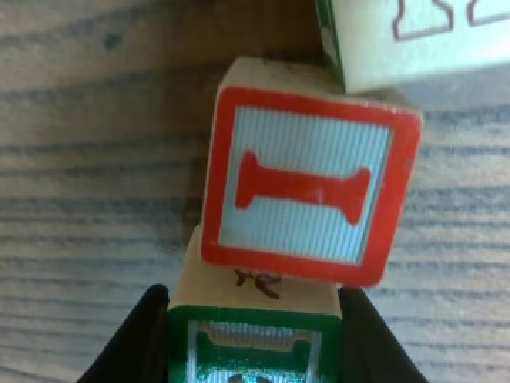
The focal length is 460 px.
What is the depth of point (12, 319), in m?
0.118
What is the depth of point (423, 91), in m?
0.093
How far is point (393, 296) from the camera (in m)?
0.108
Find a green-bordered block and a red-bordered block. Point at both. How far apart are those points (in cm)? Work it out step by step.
Green-bordered block: pixel (255, 321), depth: about 7.6 cm
Red-bordered block: pixel (312, 147), depth: about 6.6 cm
Offset in the image plane: about 2.9 cm
Depth offset = 7.6 - 6.6 = 1.0 cm
Distance = sqrt(offset in the image plane^2 + depth offset^2) = sqrt(2.9^2 + 1.0^2) = 3.1 cm
